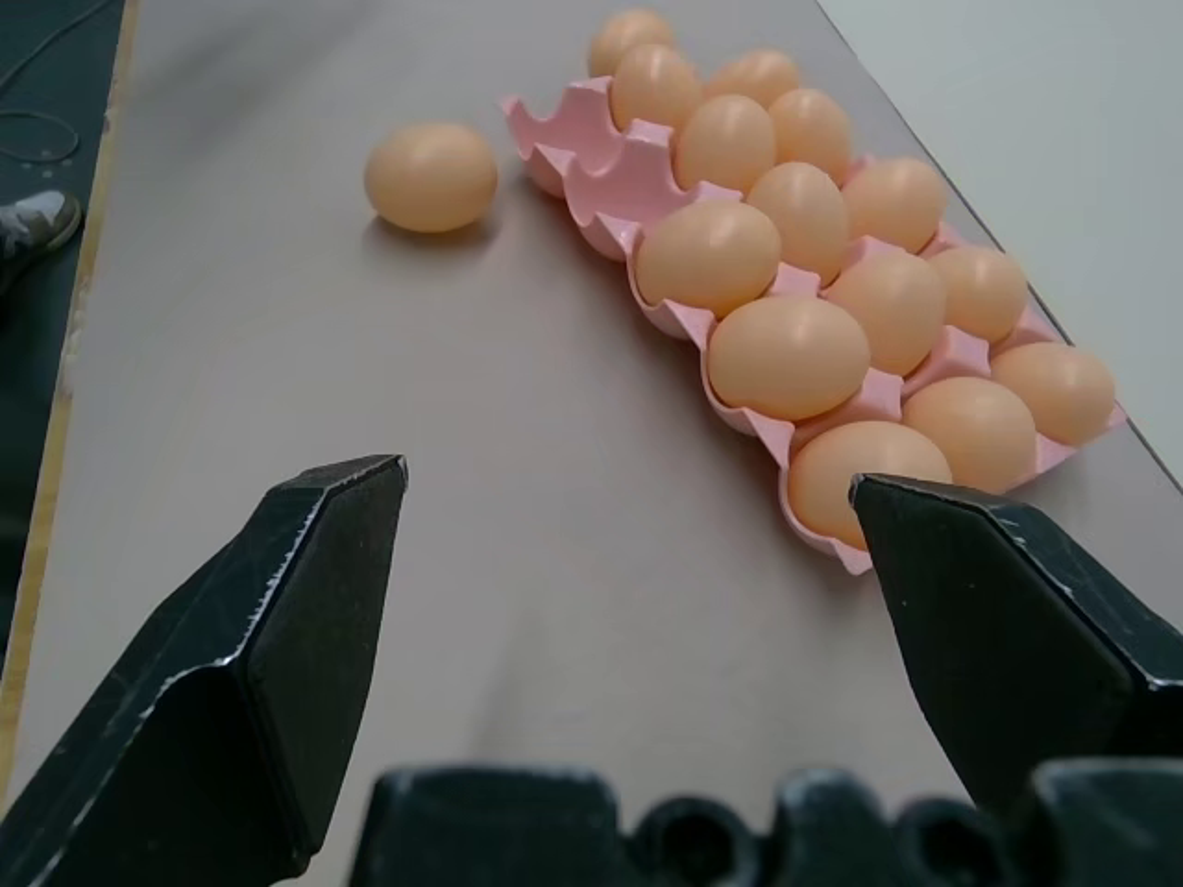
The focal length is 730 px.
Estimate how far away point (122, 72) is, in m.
0.312
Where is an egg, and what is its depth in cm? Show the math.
Position in the image: (860, 448)
Opposite edges: (802, 523), (916, 432)
Apparent size = √((916 - 802)² + (523 - 432)²) = 146 px
True size ≈ 4.4 cm
Depth = focal length · true size / apparent size = 730 · 4.4 / 146 = 22.0 cm
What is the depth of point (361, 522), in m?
0.083
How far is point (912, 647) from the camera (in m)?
0.088
